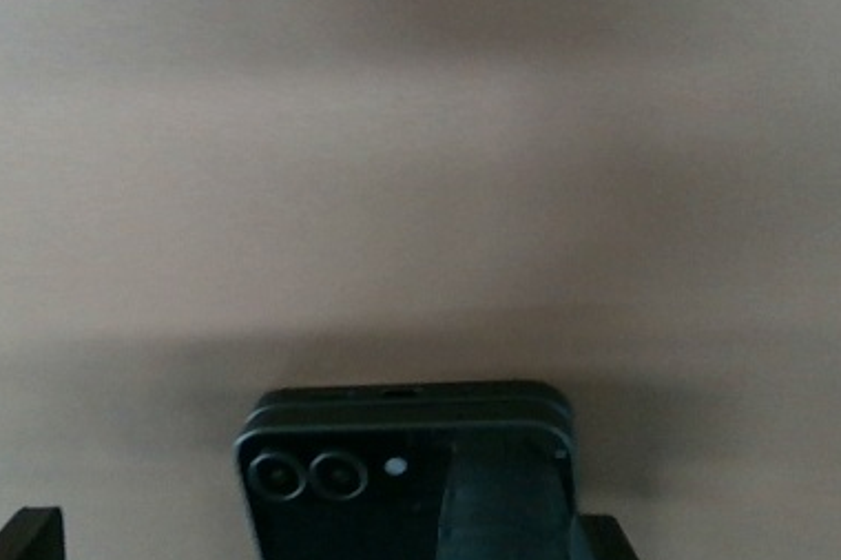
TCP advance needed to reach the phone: 0.5 inches
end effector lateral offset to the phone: right 0.7 inches
